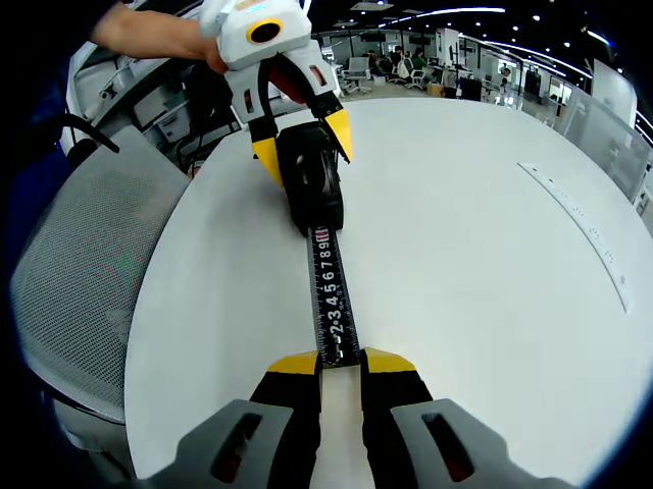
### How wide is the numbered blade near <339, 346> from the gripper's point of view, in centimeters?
2.3 centimeters

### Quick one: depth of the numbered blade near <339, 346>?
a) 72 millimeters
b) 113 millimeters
b

